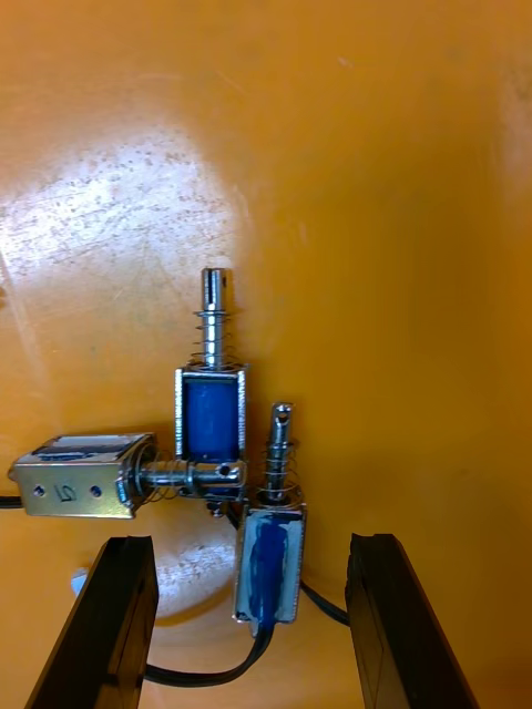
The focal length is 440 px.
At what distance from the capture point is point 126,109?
0.318 feet

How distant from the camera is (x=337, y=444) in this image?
0.115 meters

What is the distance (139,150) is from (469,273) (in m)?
0.084

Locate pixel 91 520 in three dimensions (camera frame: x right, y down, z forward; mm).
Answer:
(-45, 48, 118)

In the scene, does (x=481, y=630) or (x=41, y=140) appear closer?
(x=41, y=140)

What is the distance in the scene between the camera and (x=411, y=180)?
101 millimetres

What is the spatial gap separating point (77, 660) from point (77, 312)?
0.233 ft

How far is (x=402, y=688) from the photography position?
0.215 ft

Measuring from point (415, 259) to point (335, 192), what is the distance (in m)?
0.025

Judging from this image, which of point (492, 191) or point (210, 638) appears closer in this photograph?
point (492, 191)

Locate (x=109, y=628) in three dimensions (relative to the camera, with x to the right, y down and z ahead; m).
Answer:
(-0.026, 0.050, 0.076)

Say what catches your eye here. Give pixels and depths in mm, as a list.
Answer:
- bin (367,167): 101 mm

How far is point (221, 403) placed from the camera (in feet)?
0.318

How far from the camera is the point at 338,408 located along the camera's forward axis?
0.113 metres

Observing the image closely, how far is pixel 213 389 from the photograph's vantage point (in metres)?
0.097

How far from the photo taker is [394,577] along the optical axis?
87 millimetres

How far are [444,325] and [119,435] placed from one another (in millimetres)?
85
